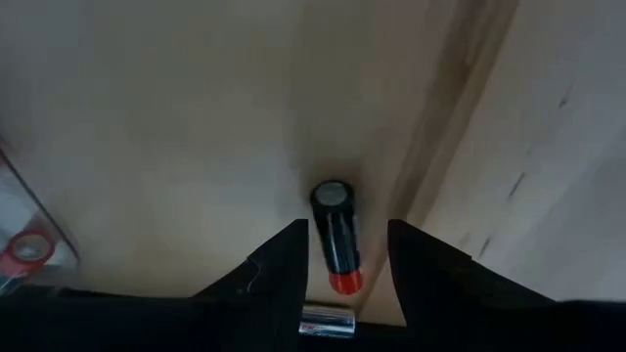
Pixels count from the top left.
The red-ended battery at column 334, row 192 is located 1.9 cm from the end effector's fingertips.
